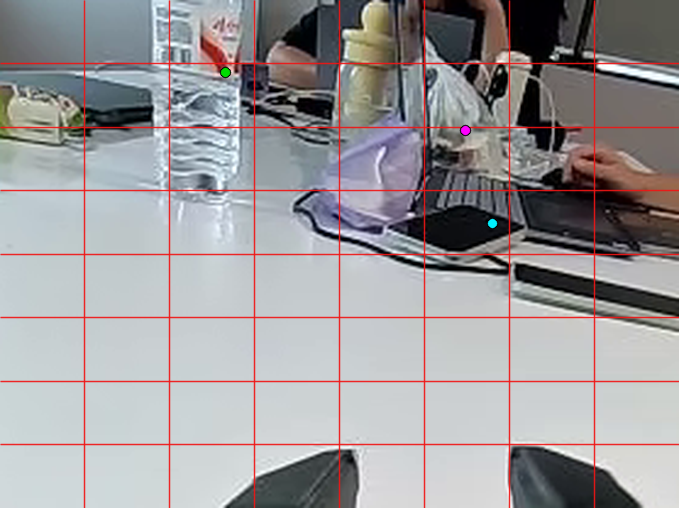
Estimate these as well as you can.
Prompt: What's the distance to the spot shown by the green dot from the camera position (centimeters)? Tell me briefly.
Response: The spot shown by the green dot sits about 70.7 cm away.

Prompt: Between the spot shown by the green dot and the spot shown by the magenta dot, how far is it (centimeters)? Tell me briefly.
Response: Around 57.2 cm, point to point.

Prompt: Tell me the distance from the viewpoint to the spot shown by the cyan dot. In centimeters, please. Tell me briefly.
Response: About 77.1 cm from the camera.

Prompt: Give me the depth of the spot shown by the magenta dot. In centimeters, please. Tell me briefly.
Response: That's 119.9 cm.

